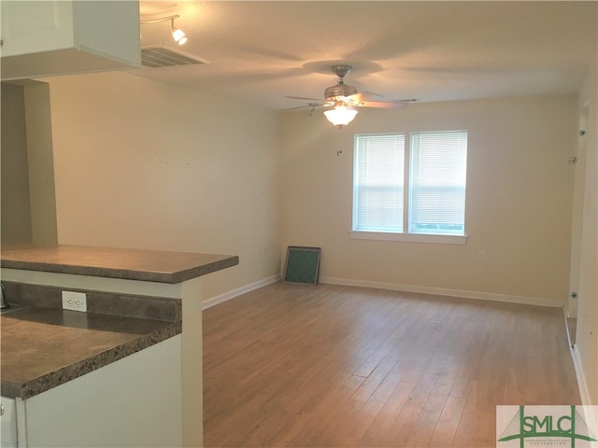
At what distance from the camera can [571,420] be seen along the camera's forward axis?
284 centimetres

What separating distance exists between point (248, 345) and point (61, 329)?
2.53 metres

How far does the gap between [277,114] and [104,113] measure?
9.69 ft

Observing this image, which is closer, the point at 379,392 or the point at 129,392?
the point at 129,392

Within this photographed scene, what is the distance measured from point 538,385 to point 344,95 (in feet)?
8.40

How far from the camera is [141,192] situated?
4348mm

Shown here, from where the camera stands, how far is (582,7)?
2553 mm

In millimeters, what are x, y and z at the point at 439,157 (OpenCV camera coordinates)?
(1713, -814, 5820)

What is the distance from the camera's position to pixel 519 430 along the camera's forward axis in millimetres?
2730

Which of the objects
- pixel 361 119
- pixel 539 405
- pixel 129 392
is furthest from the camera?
pixel 361 119

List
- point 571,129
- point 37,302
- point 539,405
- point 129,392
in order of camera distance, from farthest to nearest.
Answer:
point 571,129, point 539,405, point 37,302, point 129,392

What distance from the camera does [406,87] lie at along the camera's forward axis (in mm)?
4754

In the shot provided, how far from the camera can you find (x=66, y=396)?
4.36ft

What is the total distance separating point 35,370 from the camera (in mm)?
1286

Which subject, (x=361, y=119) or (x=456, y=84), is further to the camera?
(x=361, y=119)

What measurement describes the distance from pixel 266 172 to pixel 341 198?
3.45ft

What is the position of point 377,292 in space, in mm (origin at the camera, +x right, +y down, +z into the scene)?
(977, 860, 5984)

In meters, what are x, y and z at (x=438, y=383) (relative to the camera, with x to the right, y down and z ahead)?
(0.97, 1.10, 3.31)

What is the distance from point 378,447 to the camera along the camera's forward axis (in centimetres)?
253

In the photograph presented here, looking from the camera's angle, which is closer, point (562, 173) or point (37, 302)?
point (37, 302)

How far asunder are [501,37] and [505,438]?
2.44m

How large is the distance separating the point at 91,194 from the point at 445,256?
4.05m

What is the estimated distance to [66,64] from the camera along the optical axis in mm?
1688
